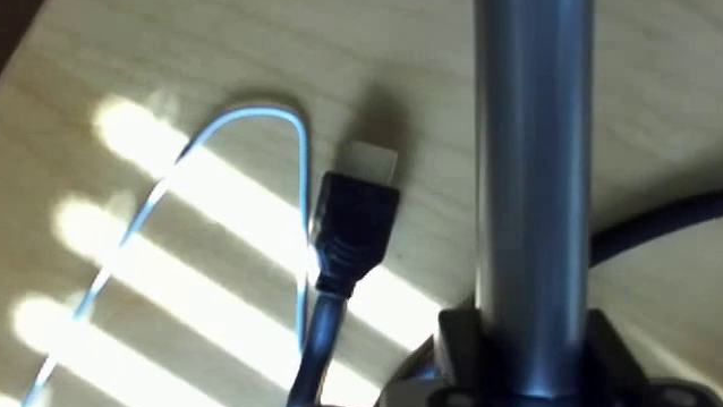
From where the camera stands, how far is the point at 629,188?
0.23 metres

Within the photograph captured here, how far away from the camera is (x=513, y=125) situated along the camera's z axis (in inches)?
5.60

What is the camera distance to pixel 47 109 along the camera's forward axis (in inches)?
8.72

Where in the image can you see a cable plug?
(354, 223)

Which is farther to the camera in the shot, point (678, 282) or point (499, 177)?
point (678, 282)

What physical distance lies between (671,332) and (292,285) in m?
0.11

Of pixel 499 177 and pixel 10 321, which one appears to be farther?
pixel 10 321

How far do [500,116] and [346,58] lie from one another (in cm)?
9.0

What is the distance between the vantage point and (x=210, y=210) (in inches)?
8.89

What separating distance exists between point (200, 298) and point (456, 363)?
10.4 centimetres

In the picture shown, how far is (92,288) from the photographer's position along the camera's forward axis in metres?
0.23

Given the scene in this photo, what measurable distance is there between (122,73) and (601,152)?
0.13 metres

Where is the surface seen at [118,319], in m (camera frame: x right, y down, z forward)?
(-0.066, 0.032, 0.226)

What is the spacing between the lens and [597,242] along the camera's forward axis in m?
0.23

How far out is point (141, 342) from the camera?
0.23m

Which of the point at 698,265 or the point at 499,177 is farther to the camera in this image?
the point at 698,265

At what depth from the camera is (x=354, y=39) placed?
8.88 inches

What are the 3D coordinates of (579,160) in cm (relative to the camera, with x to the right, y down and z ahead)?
(3.8, -0.7, 14.4)

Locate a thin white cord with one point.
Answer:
(99, 281)
